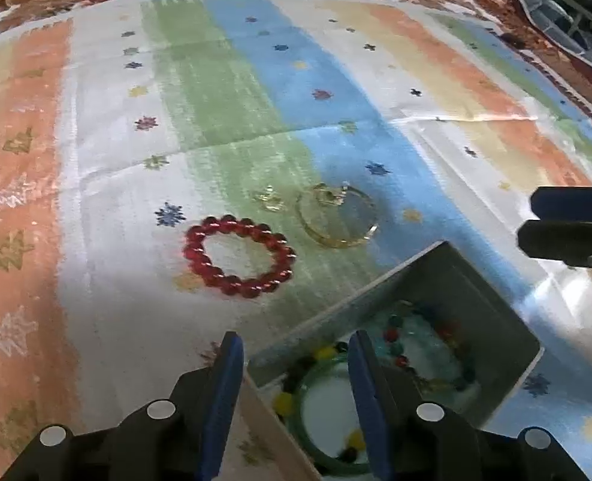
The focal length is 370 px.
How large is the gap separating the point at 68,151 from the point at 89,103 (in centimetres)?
7.7

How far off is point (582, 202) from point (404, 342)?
0.466ft

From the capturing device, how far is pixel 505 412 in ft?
0.66

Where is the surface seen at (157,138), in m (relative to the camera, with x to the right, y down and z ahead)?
(-0.127, -0.095, 0.313)

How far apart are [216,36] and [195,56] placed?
6.6 centimetres

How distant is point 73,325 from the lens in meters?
0.20

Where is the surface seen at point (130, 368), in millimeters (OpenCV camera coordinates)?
(-99, 76, 195)

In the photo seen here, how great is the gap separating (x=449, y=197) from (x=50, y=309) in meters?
0.35

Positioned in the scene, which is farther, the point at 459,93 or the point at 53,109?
the point at 459,93

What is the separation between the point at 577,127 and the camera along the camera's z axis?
55.2 centimetres

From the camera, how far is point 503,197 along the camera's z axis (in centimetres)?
34.9

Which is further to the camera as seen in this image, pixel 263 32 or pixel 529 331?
pixel 263 32

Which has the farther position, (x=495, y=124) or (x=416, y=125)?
(x=495, y=124)

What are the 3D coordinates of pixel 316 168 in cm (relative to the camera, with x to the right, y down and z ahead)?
(1.8, -6.5, 32.5)

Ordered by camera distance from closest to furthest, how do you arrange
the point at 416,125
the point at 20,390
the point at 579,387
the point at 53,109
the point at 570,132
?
1. the point at 20,390
2. the point at 579,387
3. the point at 53,109
4. the point at 416,125
5. the point at 570,132

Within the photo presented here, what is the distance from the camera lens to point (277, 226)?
0.922ft

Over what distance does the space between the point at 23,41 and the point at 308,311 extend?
59.1 cm

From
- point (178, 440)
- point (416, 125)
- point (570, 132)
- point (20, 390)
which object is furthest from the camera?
point (570, 132)

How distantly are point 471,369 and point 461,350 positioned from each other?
16 mm

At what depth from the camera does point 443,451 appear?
0.06m

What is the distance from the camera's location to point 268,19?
0.51 metres

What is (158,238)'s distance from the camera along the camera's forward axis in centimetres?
25.4

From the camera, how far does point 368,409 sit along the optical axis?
88 mm
